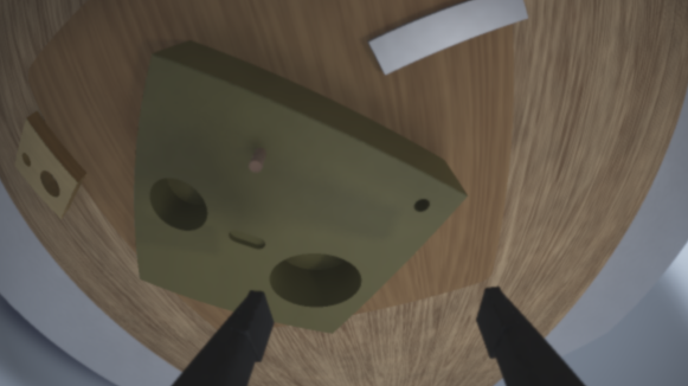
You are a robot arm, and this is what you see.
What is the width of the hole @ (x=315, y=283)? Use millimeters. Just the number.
53
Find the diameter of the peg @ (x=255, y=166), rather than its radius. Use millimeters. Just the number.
5
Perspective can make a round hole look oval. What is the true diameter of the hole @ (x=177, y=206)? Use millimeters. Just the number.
31
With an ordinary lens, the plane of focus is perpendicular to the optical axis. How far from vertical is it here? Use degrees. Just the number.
54
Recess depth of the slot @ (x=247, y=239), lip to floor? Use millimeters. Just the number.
3
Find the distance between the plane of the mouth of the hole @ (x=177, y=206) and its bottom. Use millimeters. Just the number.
20
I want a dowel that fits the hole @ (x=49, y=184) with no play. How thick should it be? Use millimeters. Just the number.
23
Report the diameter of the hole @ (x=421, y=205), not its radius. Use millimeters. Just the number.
8
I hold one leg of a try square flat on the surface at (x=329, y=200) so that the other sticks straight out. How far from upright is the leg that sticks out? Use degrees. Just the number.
0
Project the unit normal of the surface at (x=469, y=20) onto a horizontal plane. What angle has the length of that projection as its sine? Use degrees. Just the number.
0
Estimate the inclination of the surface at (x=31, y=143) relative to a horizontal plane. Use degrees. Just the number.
0
